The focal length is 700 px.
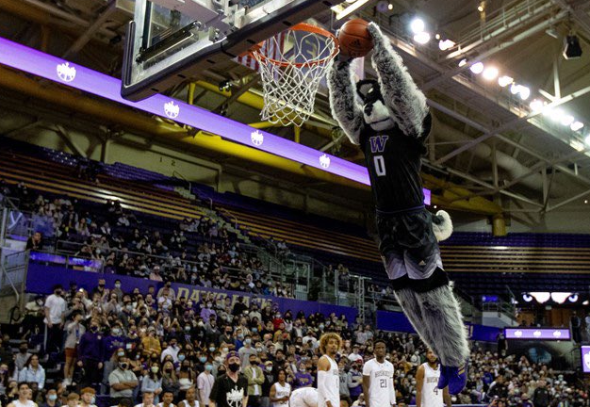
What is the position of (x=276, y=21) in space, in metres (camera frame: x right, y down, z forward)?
(-0.09, -0.88, 3.33)

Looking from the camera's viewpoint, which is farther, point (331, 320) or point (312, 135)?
point (312, 135)

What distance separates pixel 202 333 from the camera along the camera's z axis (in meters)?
14.6

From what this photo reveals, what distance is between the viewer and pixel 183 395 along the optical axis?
38.1 feet

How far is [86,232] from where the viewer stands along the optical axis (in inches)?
684

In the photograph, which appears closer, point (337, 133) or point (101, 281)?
point (101, 281)

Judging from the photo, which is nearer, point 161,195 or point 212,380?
point 212,380

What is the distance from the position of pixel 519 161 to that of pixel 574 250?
5202 mm

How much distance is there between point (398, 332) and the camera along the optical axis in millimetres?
22537

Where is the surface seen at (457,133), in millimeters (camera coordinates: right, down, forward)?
(6248, -2703, 26566)

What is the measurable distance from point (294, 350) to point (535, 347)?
13165 mm

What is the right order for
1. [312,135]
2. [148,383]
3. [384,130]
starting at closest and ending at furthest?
[384,130]
[148,383]
[312,135]

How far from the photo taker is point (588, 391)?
72.2 ft

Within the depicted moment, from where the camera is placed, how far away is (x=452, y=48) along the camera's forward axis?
1862 centimetres

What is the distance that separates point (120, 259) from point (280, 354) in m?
5.12

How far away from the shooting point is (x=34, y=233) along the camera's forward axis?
1538cm

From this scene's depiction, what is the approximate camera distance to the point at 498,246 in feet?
103

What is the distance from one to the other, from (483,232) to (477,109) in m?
11.4

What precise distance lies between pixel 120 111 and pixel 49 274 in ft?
22.7

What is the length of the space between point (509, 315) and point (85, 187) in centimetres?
1683

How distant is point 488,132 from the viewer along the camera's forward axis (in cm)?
2315

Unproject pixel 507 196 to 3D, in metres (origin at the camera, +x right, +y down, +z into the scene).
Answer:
(9.59, -0.33, 31.27)

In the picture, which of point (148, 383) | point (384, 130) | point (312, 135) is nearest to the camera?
point (384, 130)
